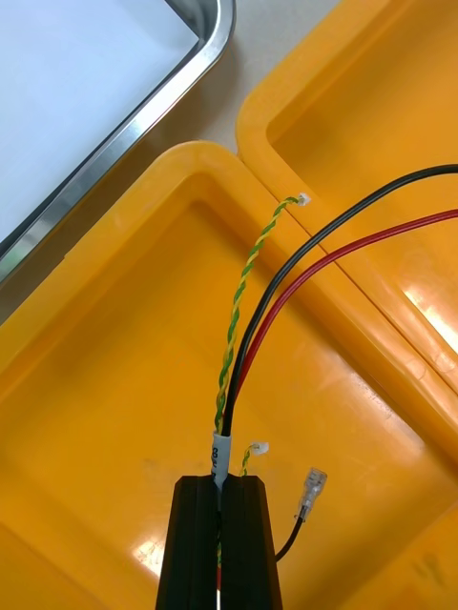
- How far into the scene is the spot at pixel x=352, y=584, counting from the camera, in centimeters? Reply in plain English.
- 29.6 cm or so.
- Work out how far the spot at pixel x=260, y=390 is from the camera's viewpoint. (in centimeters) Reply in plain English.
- Roughly 26.6 cm.
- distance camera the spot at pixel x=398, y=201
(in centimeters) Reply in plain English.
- About 25.3 cm.
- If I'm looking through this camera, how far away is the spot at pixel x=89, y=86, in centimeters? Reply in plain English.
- 23.1 cm.
